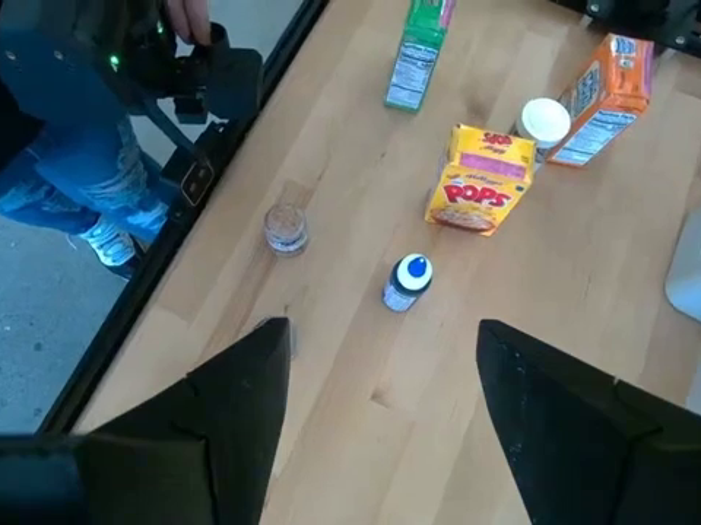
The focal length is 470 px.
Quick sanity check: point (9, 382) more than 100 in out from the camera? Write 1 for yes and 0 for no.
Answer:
0
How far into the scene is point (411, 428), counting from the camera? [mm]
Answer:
Approximately 444 mm
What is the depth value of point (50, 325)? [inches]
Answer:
Approximately 49.2 in
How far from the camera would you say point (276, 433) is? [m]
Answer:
Approximately 0.094 m
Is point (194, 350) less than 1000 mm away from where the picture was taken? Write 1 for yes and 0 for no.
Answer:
1
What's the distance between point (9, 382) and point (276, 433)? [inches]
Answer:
Approximately 56.6 in
